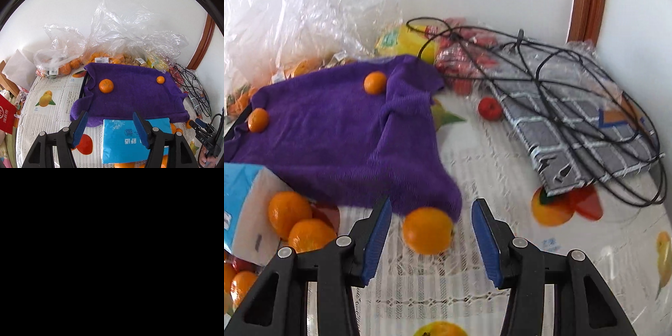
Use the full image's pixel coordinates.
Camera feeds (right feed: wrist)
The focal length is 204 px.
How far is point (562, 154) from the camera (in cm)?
15.7
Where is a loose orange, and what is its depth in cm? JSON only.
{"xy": [428, 235], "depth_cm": 12.1}
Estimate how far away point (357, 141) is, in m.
0.213
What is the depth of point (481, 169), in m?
0.180
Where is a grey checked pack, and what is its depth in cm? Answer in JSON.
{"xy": [576, 124], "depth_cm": 18.4}
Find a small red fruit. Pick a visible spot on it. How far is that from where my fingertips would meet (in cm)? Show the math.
Where the fingertips would meet: at (432, 207), depth ≈ 12.9 cm
Small red fruit: at (489, 108), depth ≈ 21.5 cm
Ahead = object depth - fingertip depth = 21.5 - 12.9 = 8.6 cm
Right of the fingertips ≈ 6.3 cm
Down from the fingertips ≈ -8.3 cm
Total distance = √(ahead² + right² + down²) = √(8.6² + 6.3² + (-8.3)²) = 13.5 cm
